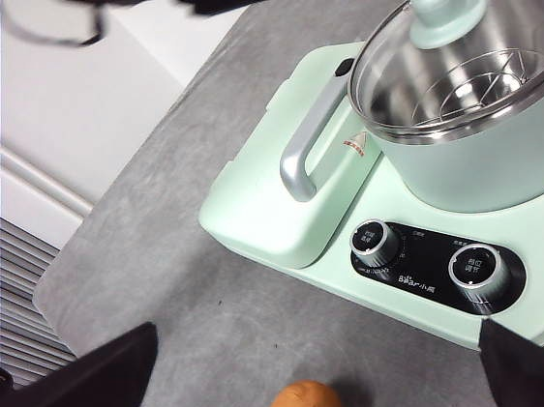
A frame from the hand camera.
How close are the fingertips to the lid at (436, 74), distance-wise in millimetres? Roughly is fine. Write numbers in words. -> two hundred sixty-six millimetres
remaining fingertip advance to the side handle at (297, 183) in millimetres? Roughly is fine. Write numbers in words. -> two hundred forty-four millimetres
The gripper needs to line up with the small knob at (375, 244); what side-to-side move does that take in millimetres? Roughly is fine. Write numbers in words. -> forty-two millimetres to the right
Left or right: which way must the jaws travel to line up with the side handle at (297, 183)? -> left
